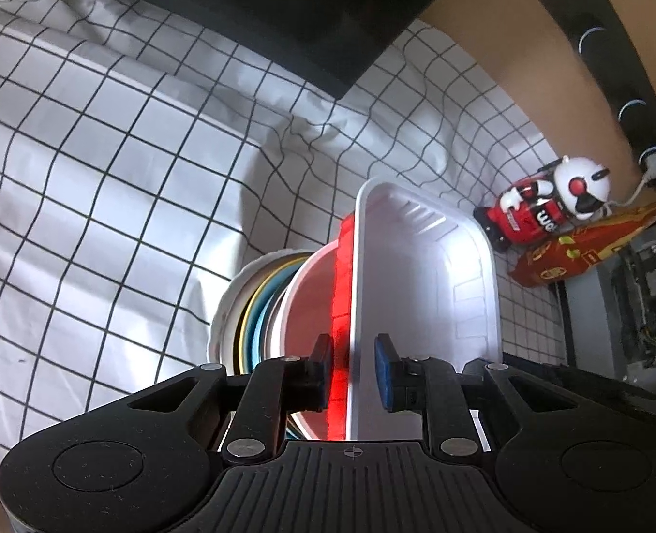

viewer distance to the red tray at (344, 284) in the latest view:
5.8 inches
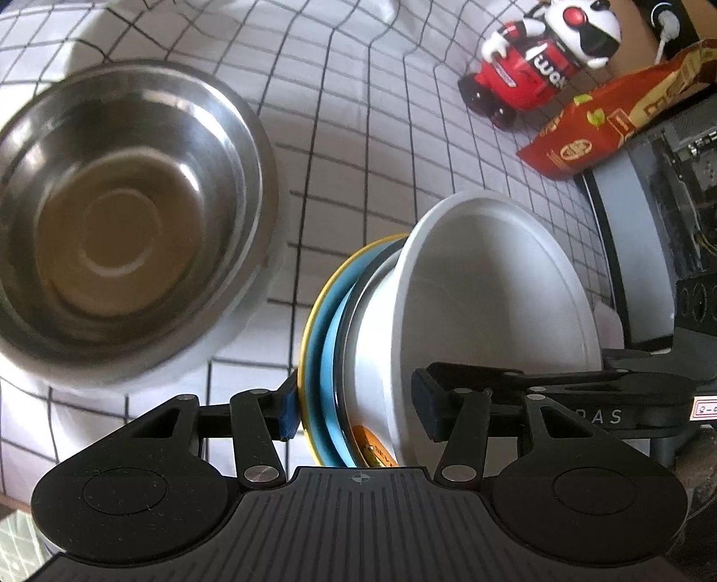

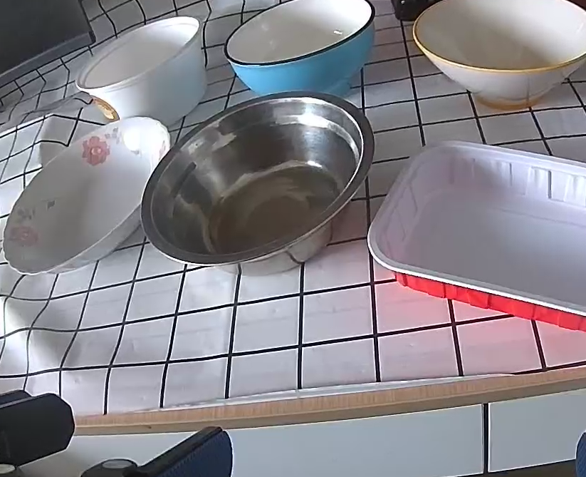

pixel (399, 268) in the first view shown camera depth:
7.3 inches
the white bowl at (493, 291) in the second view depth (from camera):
6.7 inches
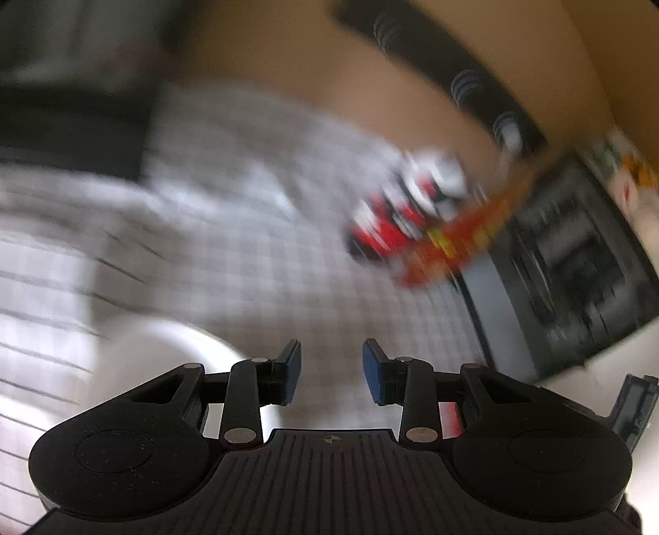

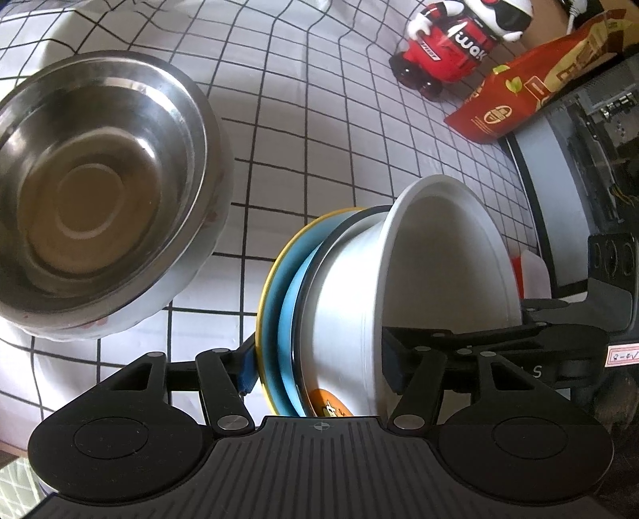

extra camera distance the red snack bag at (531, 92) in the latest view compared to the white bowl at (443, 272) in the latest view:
4.3 inches
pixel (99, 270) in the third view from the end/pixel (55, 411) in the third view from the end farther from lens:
pixel (99, 270) in the third view from the end
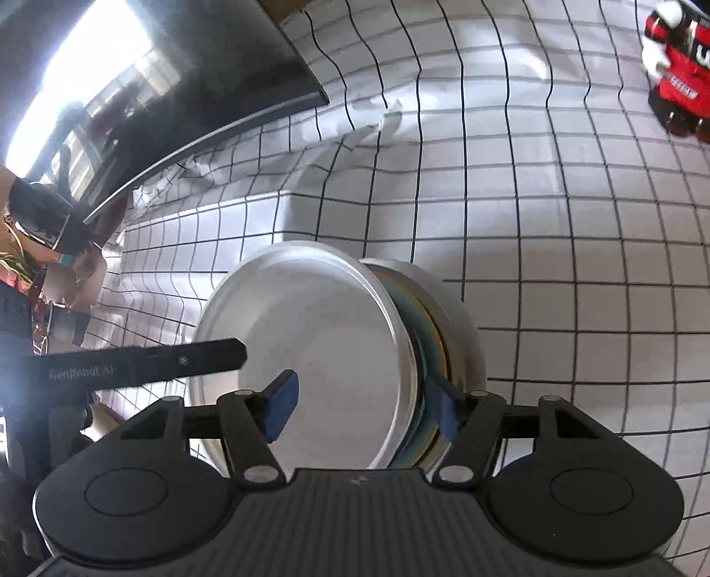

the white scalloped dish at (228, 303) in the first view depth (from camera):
9.8 inches
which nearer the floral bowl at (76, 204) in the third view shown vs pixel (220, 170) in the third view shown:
pixel (220, 170) in the third view shown
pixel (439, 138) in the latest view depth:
12.4 inches
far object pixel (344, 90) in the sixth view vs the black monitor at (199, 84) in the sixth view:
pixel (344, 90) in the sixth view
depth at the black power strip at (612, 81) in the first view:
13.6 inches
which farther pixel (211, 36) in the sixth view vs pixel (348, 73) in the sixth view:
pixel (348, 73) in the sixth view
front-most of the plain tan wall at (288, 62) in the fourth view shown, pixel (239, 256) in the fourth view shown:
the plain tan wall at (288, 62) in the fourth view shown
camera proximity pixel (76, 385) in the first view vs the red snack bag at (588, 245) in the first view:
pixel (76, 385) in the first view
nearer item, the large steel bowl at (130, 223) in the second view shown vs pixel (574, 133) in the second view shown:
the large steel bowl at (130, 223) in the second view shown
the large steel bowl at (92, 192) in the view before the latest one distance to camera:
5.9 inches
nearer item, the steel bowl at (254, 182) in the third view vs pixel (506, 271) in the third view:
pixel (506, 271) in the third view
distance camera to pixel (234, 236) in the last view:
13.9 inches
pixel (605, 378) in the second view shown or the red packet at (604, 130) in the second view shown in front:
pixel (605, 378) in the second view shown
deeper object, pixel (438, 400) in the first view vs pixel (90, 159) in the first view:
pixel (90, 159) in the first view
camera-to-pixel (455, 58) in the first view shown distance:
16.2 inches
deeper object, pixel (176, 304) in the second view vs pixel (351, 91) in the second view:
pixel (351, 91) in the second view
